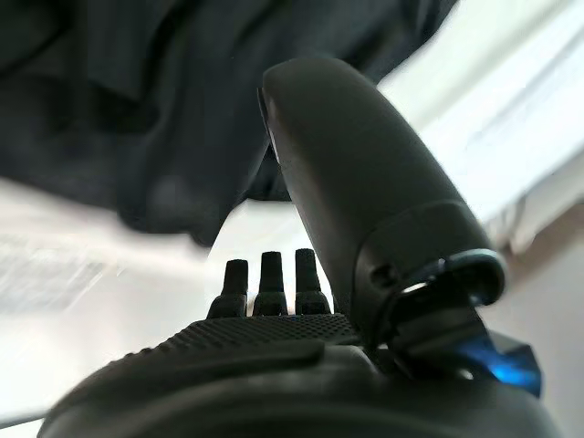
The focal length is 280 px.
How far back from the lens is the surface at (477,353)?
4.9 cm
Now find how far the surface at (486,359) is from the surface at (477,353).
0.2 cm
Distance of the surface at (486,359) from camera < 2 cm? (yes/no)
no
What's the distance to the surface at (451,422) from the camera position?
4.2 cm
Taking depth into account, what's the distance between the surface at (428,362) and the surface at (451,422)?
0.9 cm
Please give distance of the surface at (399,403) from the surface at (422,323).
1.4 cm
